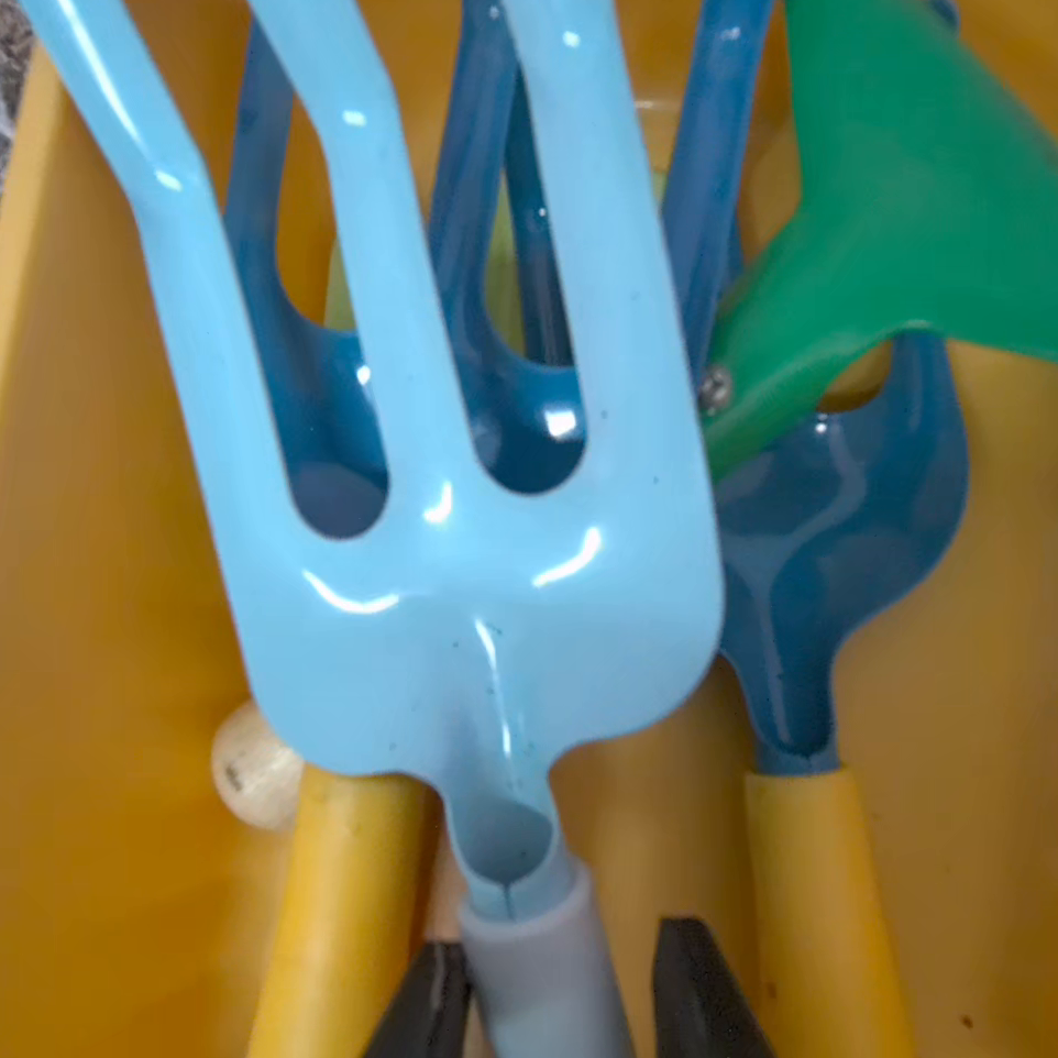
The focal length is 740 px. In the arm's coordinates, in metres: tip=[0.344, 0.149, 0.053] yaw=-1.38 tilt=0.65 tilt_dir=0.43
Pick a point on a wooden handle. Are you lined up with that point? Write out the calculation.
Wooden handle: pixel (837, 1027)
Going straight down, the gripper lands at: (578, 988)
Error right in the picture ≈ 0.033 m
Error up in the picture ≈ -0.007 m
Picture right, in the arm's axes = (cos(yaw), sin(yaw)) = (cos(-1.38), sin(-1.38)) = (0.190, -0.982)
Picture up, in the arm's axes = (-sin(yaw), cos(yaw)) = (0.982, 0.190)
Move = error right · picture right + error up · picture up = 0.033 · (0.190, -0.982) + (-0.007) · (0.982, 0.190) = (-0.001, -0.034) m
Target = tip + move = (0.344, 0.149) + (-0.001, -0.034) = (0.343, 0.115) m
Length of the move = √((-0.001)² + (-0.034)²) = 0.034 m
Lined up (within 0.02 m)? 0.034 ≥ 0.02, so no
